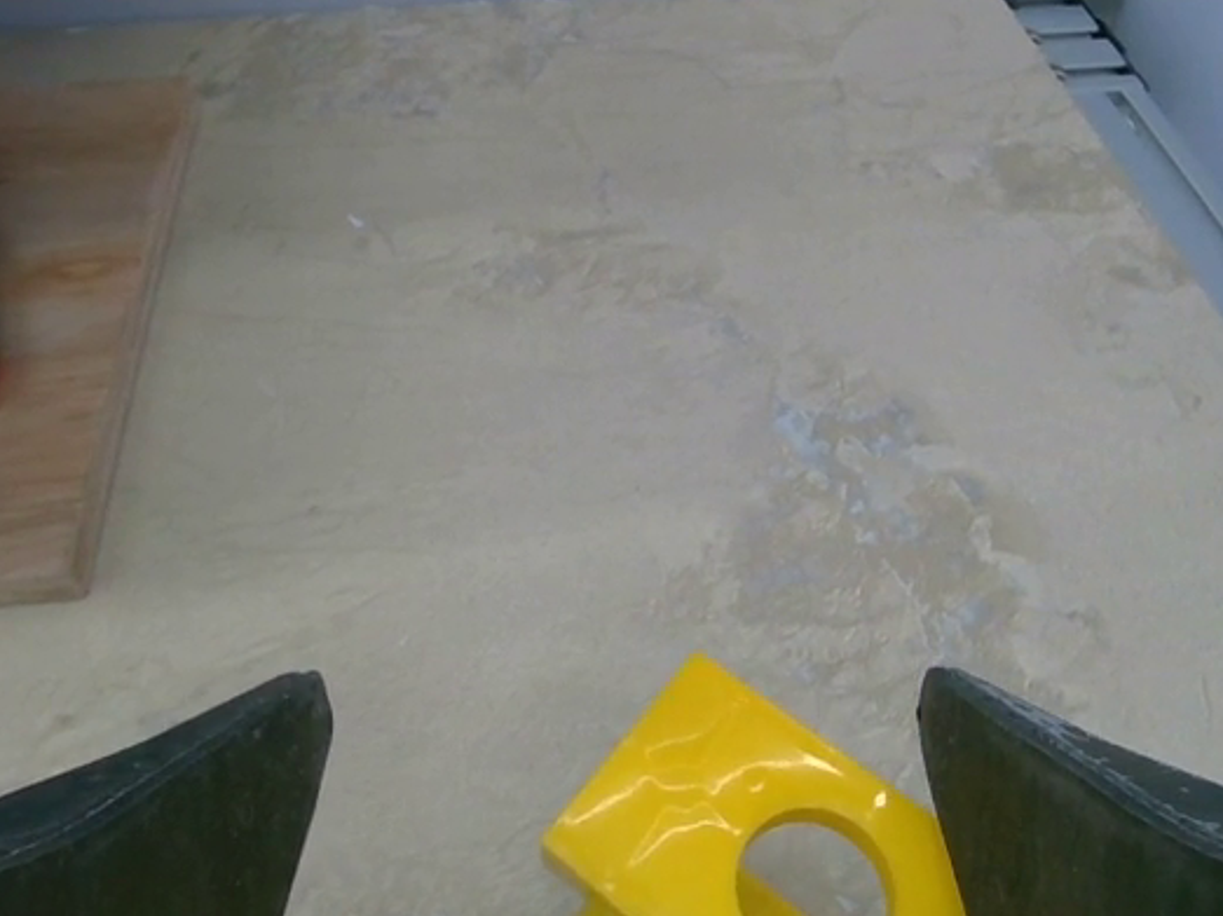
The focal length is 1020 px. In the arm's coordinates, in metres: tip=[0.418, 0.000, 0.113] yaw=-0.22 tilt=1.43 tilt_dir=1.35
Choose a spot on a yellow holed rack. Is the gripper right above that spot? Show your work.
Yellow holed rack: at (722, 867)
Going straight down, the gripper lands at: (616, 732)
Gap right in the image ≈ 0.015 m
Gap up in the image ≈ -0.020 m
Image right, in the arm's axes = (cos(yaw), sin(yaw)) = (cos(-0.22), sin(-0.22)) = (0.976, -0.218)
Image up, in the arm's axes = (-sin(yaw), cos(yaw)) = (0.218, 0.976)
Move = gap right × image right + gap up × image up = 0.015 × (0.976, -0.218) + (-0.020) × (0.218, 0.976) = (0.010, -0.023) m
New position = tip + move = (0.418, 0.000) + (0.010, -0.023) = (0.428, -0.023) m
Length of the move = √(0.010² + (-0.023)²) = 0.025 m
Lined up (within 0.02 m)? 0.025 ≥ 0.02, so no
